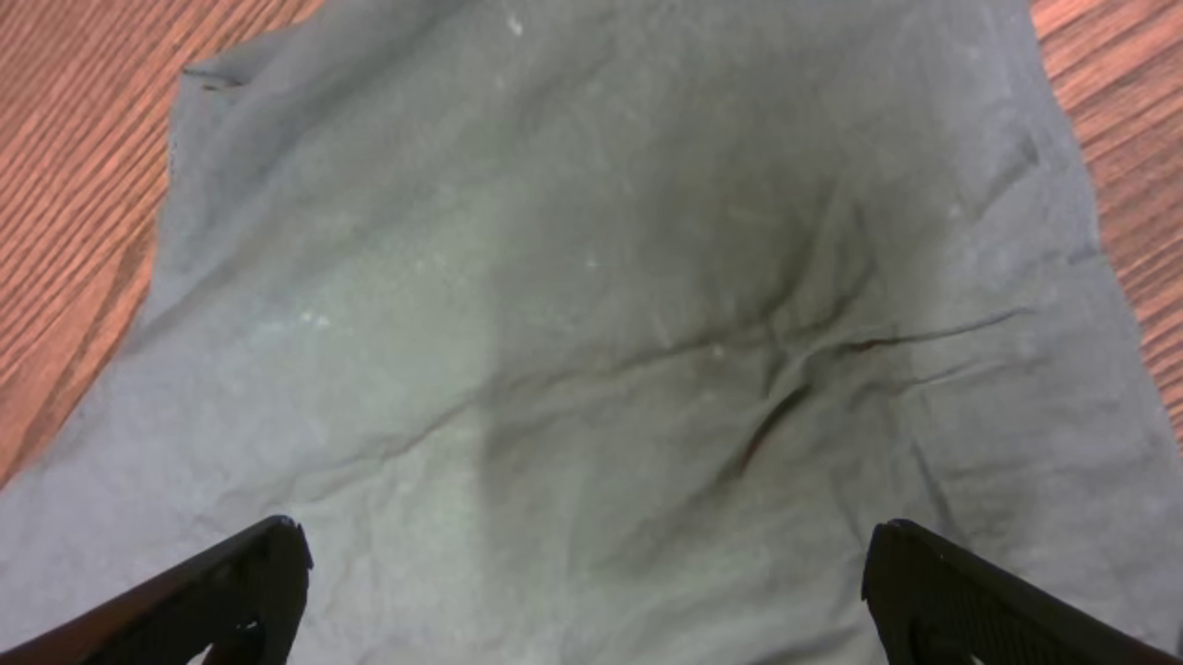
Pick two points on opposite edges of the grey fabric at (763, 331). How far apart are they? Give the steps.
Real size ~ 31.6 cm
Edges: (134, 331), (1137, 331)
Size in the image = 1137 - 134 = 1003 px
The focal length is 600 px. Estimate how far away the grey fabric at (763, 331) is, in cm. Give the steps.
Distance from the camera = focal length * real size / size in the image = 600 * 31.6 / 1003 = 18.9 cm
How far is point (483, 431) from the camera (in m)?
0.198
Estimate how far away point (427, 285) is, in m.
0.192
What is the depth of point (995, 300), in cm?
15.9
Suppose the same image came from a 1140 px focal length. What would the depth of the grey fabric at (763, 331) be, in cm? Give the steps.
Distance from the camera = focal length * real size / size in the image = 1140 * 31.6 / 1003 = 35.9 cm
